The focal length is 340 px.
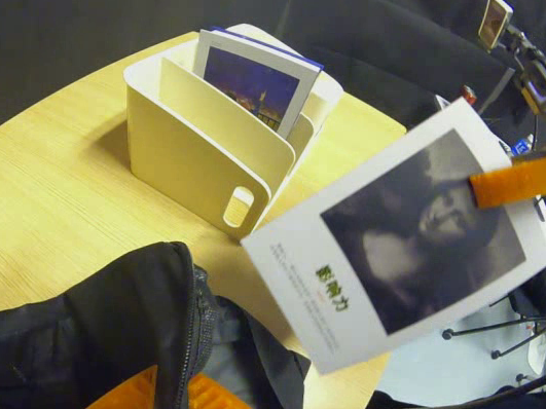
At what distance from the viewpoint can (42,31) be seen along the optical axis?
0.371 metres

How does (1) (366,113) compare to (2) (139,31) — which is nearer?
(2) (139,31)

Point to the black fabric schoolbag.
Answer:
(47, 362)

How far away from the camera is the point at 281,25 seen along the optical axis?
0.944m

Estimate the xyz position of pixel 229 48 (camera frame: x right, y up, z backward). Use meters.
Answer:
(-0.039, 0.234, -0.391)

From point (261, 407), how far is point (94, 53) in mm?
752

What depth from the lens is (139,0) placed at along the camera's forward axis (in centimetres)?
52.2

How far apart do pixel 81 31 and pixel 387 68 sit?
108.0 cm

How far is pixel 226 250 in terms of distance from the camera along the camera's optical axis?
0.460 metres

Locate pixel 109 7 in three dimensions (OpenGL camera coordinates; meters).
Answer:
(-0.257, 0.440, -0.465)

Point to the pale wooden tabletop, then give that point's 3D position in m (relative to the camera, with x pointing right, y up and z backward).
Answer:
[6, 208], at (-0.384, 0.007, -0.368)

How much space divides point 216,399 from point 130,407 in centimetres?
3.2

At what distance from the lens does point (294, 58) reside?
39.5 centimetres

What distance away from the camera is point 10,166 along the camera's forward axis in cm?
41.0

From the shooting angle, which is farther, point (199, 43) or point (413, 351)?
point (413, 351)

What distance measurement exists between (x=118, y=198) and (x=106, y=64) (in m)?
0.416

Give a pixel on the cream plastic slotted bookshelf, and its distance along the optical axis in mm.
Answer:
(196, 141), 359 mm

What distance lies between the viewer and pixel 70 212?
405 mm

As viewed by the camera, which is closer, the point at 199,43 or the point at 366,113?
the point at 199,43

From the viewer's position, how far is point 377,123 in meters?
0.845
